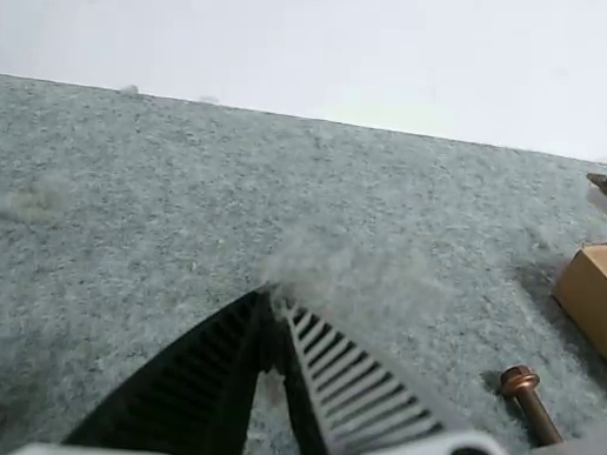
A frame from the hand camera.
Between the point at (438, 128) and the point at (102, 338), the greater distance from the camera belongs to the point at (438, 128).
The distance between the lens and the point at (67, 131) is 0.356 m.
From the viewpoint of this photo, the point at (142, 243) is 0.290 m away.
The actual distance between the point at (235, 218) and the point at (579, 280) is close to 0.210 m.
